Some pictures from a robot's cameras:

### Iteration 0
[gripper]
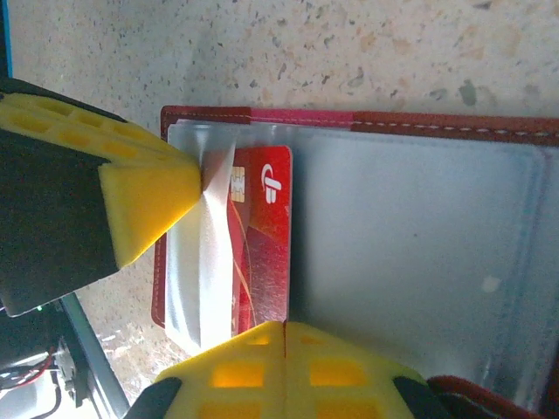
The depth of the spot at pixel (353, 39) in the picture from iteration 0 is 8 cm.
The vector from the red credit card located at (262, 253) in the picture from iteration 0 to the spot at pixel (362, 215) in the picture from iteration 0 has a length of 3 cm.

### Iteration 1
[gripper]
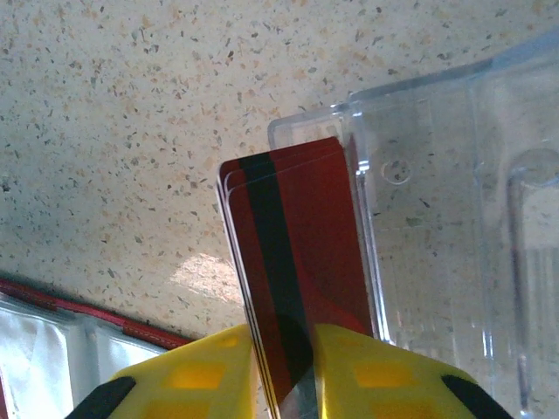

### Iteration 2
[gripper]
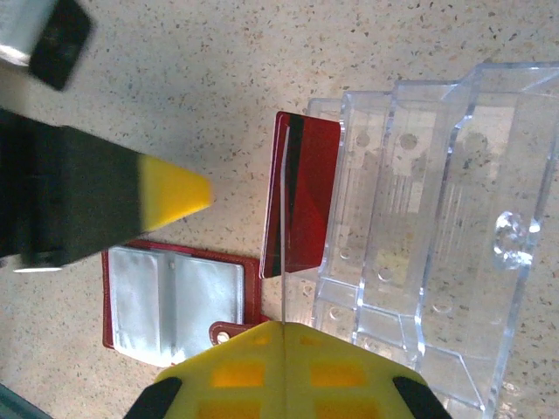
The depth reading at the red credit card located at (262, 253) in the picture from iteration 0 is 10 cm.

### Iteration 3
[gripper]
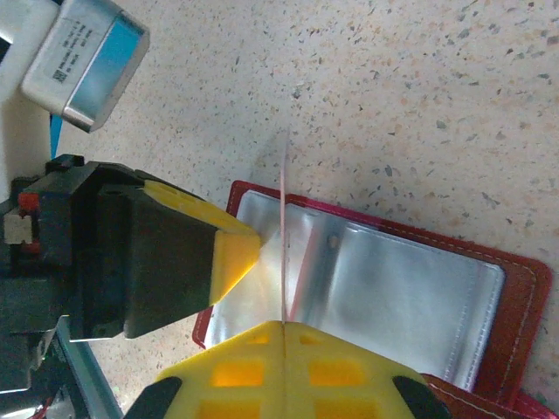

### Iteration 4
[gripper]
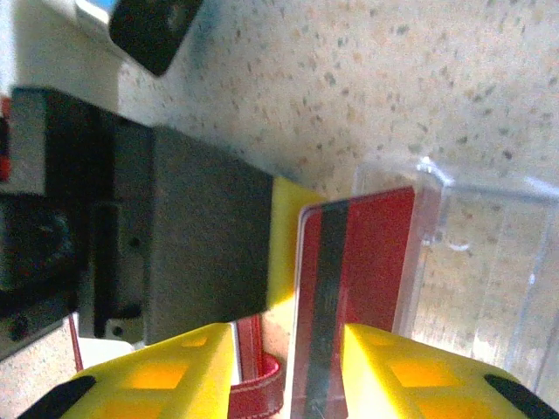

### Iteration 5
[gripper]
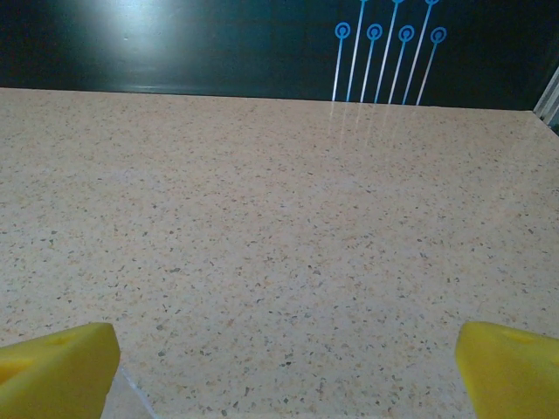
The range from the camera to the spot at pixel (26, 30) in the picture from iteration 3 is 11 cm.
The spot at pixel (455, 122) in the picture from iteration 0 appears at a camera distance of 7 cm.
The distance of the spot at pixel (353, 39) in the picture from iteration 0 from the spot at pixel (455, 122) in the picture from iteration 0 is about 3 cm.
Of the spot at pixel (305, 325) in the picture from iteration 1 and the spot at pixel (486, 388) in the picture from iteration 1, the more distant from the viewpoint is the spot at pixel (486, 388) in the picture from iteration 1.
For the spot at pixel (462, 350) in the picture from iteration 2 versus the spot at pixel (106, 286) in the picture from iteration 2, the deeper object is the spot at pixel (106, 286) in the picture from iteration 2.
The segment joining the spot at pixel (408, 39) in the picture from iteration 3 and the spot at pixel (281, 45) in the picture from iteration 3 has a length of 8 cm.
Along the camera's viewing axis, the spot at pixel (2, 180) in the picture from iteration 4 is 8 cm out.
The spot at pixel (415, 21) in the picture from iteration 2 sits 18 cm from the camera.
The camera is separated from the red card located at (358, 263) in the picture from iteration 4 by 10 cm.
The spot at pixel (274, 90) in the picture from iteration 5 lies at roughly 44 cm from the camera.
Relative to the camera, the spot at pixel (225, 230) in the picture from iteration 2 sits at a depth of 25 cm.
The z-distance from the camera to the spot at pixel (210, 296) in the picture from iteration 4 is 9 cm.
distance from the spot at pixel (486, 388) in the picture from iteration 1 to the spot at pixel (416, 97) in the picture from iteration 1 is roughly 10 cm
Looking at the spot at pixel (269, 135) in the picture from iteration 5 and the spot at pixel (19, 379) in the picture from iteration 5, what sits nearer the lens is the spot at pixel (19, 379) in the picture from iteration 5.
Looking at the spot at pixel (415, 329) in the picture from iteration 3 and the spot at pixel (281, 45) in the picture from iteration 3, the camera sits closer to the spot at pixel (415, 329) in the picture from iteration 3.
